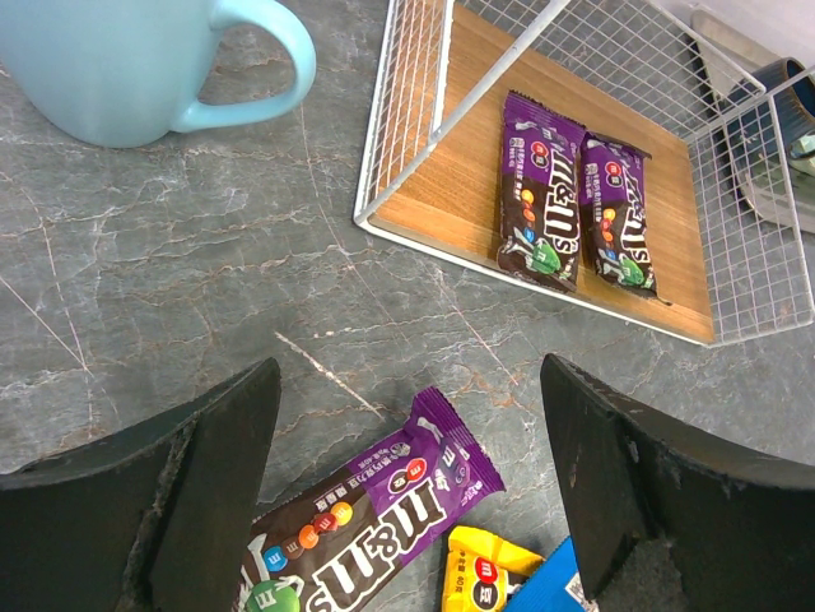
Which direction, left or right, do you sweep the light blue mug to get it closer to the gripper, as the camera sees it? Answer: Right
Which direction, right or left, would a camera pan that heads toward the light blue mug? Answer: Left
